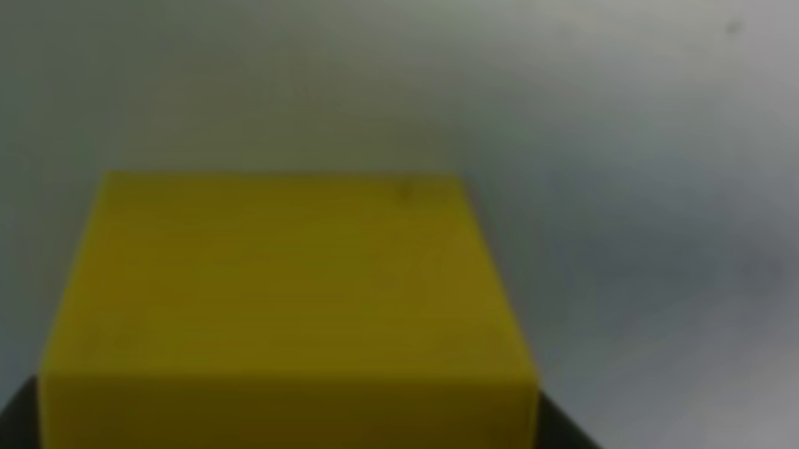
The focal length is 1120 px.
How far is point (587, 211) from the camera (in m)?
0.136
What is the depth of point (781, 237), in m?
0.137
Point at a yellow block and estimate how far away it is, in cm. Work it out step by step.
Pixel: (288, 381)
Endpoints: (41, 378), (534, 378)
Size in the image = 534 - 41 = 493 px
Actual size ~ 4.1 cm
Depth = focal length * actual size / size in the image = 1120 * 4.1 / 493 = 9.3 cm
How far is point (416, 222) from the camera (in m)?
0.123
